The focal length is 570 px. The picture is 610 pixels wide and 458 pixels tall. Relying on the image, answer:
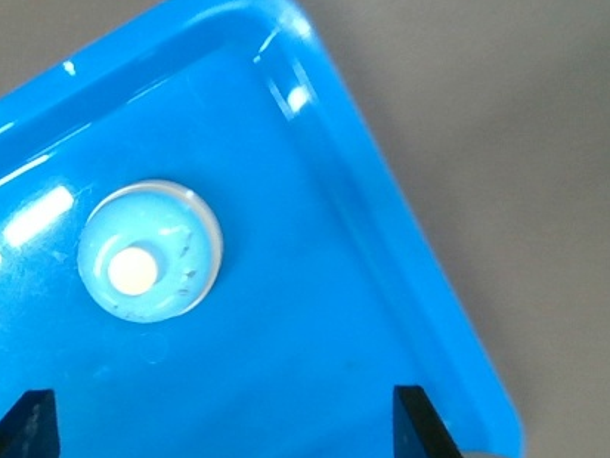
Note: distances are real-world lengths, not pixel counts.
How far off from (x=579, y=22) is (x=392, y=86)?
0.302 feet

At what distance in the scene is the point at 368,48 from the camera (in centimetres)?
26.7

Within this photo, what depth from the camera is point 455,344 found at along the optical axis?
0.872ft

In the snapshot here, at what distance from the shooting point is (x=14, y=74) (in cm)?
26.1

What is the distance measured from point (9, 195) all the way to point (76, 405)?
11.3 centimetres

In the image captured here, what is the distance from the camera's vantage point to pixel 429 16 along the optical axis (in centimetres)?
26.6

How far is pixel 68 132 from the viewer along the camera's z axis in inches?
10.35

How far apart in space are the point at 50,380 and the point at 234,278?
11.0 centimetres

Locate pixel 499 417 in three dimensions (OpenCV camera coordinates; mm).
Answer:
(88, 85, 274)

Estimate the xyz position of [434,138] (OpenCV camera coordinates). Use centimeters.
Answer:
(6.2, -4.4, 27.7)

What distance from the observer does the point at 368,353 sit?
11.59 inches

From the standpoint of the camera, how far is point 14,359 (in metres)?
0.29

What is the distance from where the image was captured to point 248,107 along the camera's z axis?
26.8 centimetres

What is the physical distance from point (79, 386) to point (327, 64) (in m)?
0.20

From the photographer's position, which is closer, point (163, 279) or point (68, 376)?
point (163, 279)

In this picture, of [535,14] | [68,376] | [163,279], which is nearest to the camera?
[163,279]

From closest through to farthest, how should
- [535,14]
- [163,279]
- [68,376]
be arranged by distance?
[163,279], [535,14], [68,376]

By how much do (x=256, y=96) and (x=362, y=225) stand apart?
0.258 feet

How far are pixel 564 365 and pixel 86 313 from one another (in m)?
0.24

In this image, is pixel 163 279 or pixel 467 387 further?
pixel 467 387

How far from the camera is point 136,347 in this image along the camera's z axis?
0.29 metres

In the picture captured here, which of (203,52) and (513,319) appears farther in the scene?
(513,319)

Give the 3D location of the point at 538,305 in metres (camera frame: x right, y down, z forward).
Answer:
(0.115, 0.037, 0.296)
